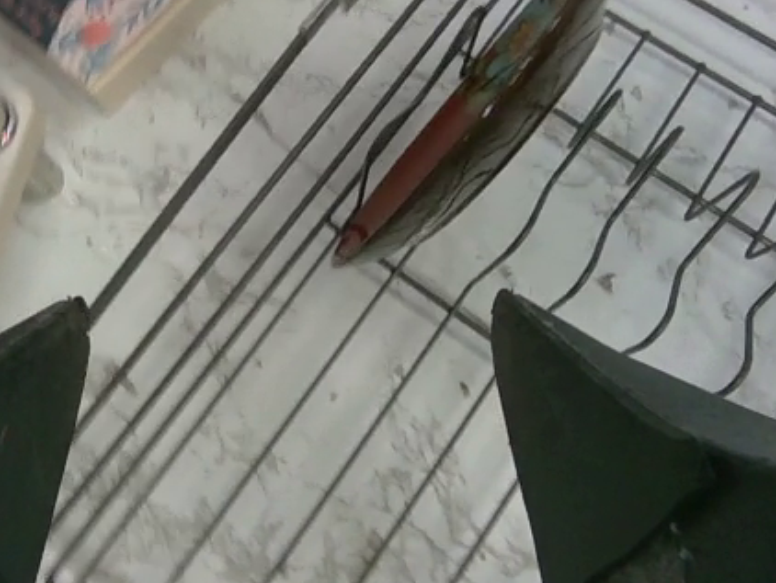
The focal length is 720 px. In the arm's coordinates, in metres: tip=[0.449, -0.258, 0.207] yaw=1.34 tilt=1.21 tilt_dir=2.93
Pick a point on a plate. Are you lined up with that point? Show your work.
Plate: pixel (490, 102)
Where the gripper would land if lowered vertically: (313, 398)
Gap right in the image ≈ 0.056 m
Gap up in the image ≈ 0.071 m
Image right, in the arm's axes = (cos(yaw), sin(yaw)) = (cos(1.34), sin(1.34)) = (0.229, 0.973)
Image up, in the arm's axes = (-sin(yaw), cos(yaw)) = (-0.973, 0.229)
Move = gap right · image right + gap up · image up = 0.056 · (0.229, 0.973) + 0.071 · (-0.973, 0.229) = (-0.056, 0.071) m
New position = tip + move = (0.449, -0.258) + (-0.056, 0.071) = (0.393, -0.187) m
Distance to move = √((-0.056)² + 0.071²) = 0.090 m
Lined up (within 0.02 m)? 0.090 ≥ 0.02, so no
